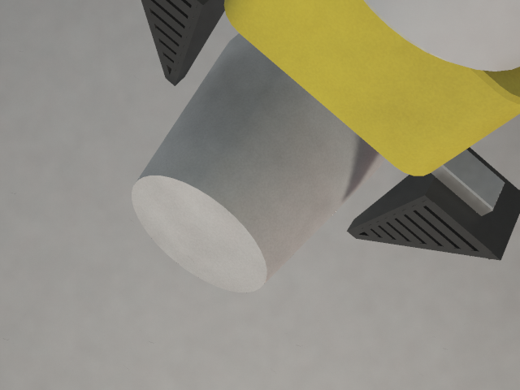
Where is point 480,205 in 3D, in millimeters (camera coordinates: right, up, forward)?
(70, -3, 187)

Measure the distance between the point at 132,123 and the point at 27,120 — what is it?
189mm

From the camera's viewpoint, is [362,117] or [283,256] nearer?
[362,117]

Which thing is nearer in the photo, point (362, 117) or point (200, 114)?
point (362, 117)

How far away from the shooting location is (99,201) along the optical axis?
1053 mm

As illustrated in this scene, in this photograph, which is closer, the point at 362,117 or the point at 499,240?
the point at 362,117

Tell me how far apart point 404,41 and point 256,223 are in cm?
8.7

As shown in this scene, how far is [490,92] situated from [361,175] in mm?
109

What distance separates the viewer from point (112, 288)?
1043mm

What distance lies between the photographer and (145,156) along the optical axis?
1058mm

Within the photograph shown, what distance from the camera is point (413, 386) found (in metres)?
1.031

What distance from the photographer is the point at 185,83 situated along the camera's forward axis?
3.499ft

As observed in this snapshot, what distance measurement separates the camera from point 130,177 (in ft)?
3.463

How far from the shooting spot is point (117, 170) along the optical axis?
1.057 meters

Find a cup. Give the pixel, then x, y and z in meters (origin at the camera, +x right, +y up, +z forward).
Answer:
[248, 172], at (-0.004, 0.008, 0.208)

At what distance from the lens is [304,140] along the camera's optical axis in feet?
0.721

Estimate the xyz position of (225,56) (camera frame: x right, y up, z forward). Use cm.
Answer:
(-1.5, 5.8, 24.9)

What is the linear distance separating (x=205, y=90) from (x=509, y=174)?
0.942 m
